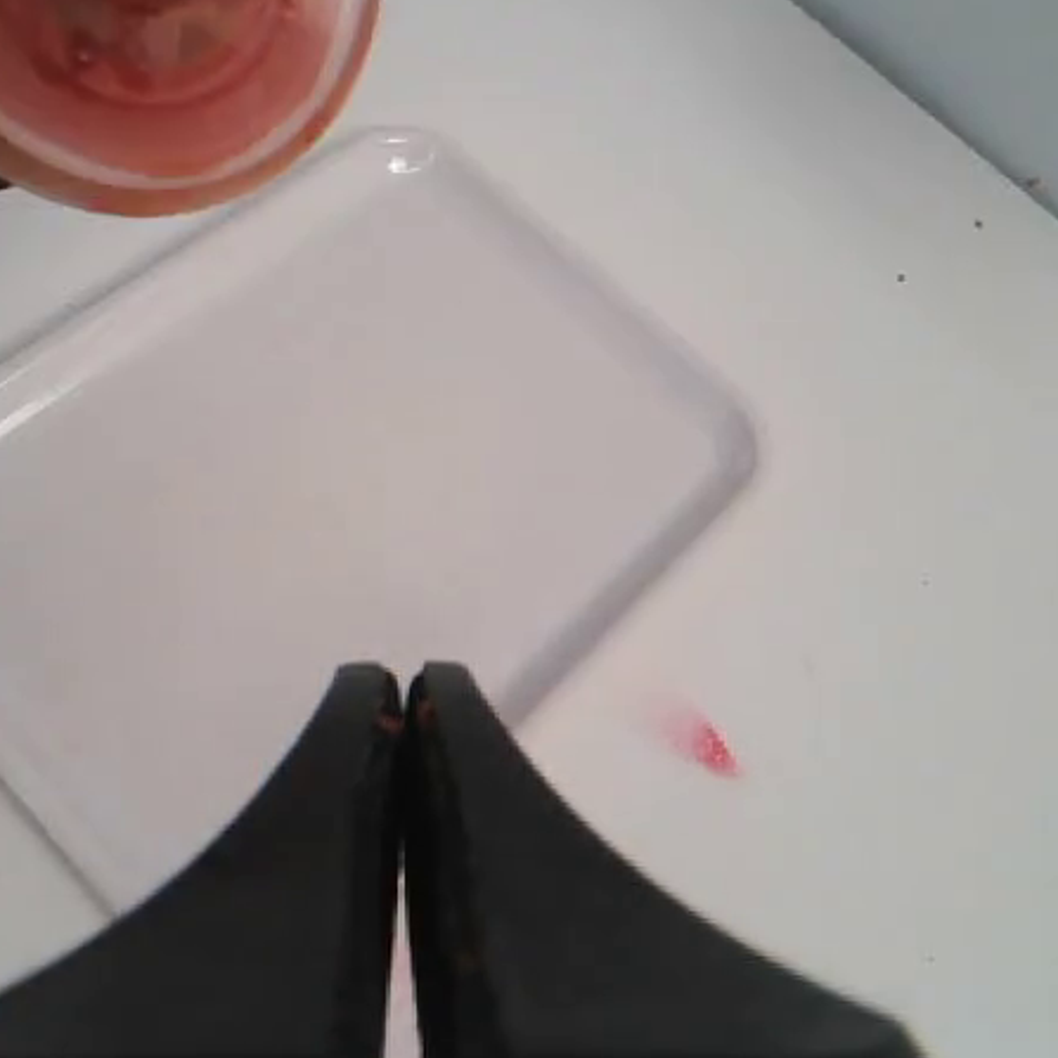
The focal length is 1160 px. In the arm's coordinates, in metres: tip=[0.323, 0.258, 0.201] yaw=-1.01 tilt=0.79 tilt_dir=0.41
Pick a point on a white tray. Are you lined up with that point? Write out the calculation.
White tray: at (368, 424)
Going straight down, the gripper lands at: (245, 932)
Offset right in the image ≈ 0.032 m
Offset up in the image ≈ 0.160 m
Image right, in the arm's axes = (cos(yaw), sin(yaw)) = (cos(-1.01), sin(-1.01)) = (0.532, -0.847)
Image up, in the arm's axes = (-sin(yaw), cos(yaw)) = (0.847, 0.532)
Move = offset right * image right + offset up * image up = 0.032 * (0.532, -0.847) + 0.160 * (0.847, 0.532) = (0.153, 0.058) m
Target = tip + move = (0.323, 0.258) + (0.153, 0.058) = (0.476, 0.316) m
Length of the move = sqrt(0.153^2 + 0.058^2) = 0.164 m
Lined up (within 0.02 m)? 0.164 >= 0.02, so no
